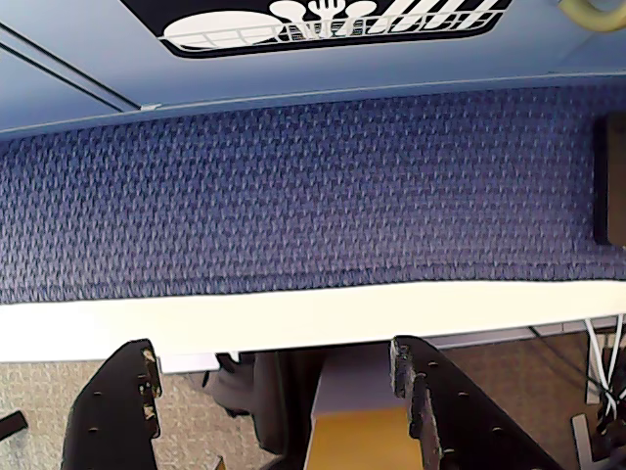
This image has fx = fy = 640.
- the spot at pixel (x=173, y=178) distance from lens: 31.6 centimeters
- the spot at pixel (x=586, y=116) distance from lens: 30.8 centimeters
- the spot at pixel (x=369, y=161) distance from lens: 31.3 centimeters
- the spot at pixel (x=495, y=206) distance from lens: 31.3 centimeters
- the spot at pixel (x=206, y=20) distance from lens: 22.2 centimeters
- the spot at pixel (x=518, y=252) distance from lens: 31.6 centimeters
